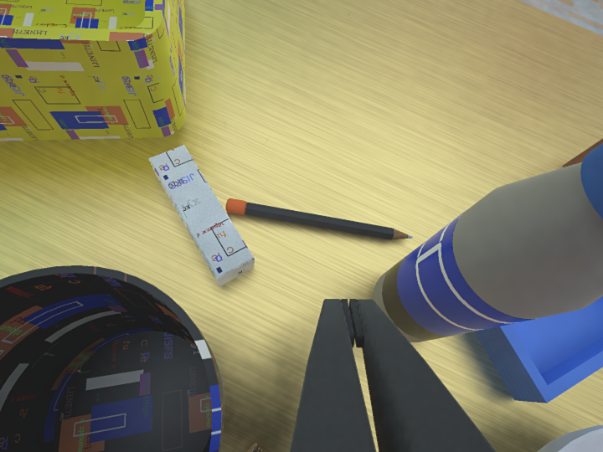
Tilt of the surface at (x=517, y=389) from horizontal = 90°
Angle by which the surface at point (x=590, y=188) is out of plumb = 0°
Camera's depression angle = 64°
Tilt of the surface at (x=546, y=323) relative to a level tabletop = 0°
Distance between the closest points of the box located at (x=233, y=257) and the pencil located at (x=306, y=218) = 3 millimeters
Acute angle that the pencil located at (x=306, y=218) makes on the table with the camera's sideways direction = 7°
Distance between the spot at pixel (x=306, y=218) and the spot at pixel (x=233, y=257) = 51 millimeters
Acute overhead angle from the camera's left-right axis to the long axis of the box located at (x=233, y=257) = 56°
